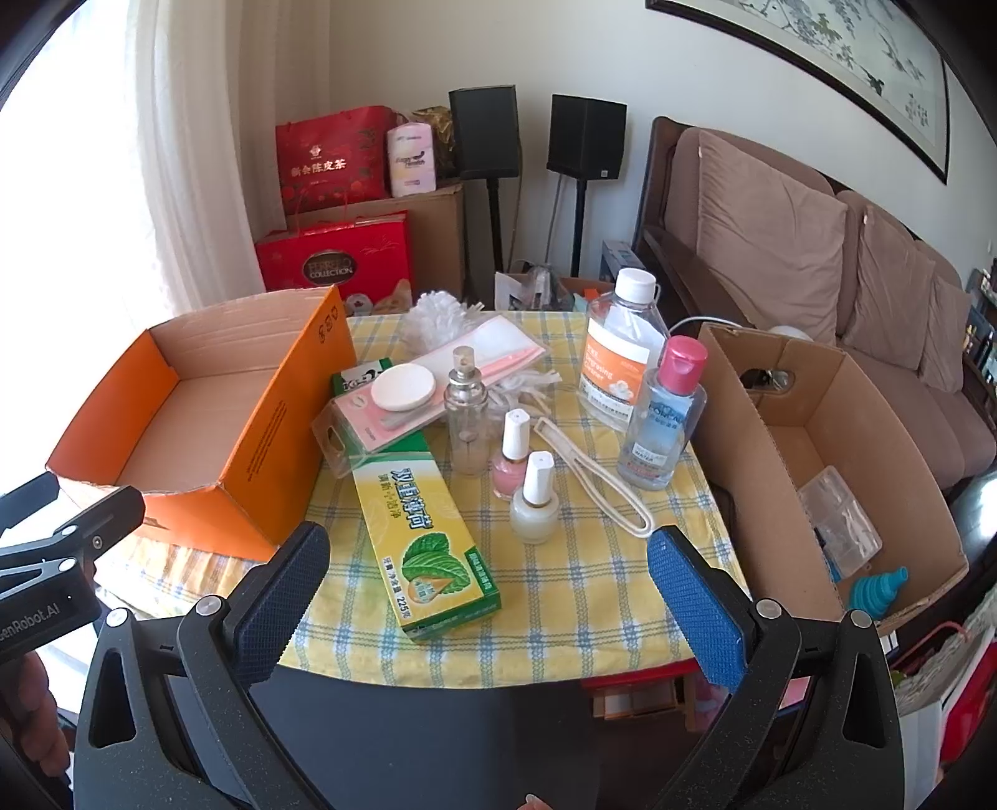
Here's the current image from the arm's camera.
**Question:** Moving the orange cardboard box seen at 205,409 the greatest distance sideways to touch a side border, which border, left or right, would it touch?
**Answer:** right

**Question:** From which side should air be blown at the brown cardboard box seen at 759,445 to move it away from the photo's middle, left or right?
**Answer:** left

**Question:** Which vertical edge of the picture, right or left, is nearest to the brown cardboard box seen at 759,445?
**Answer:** right

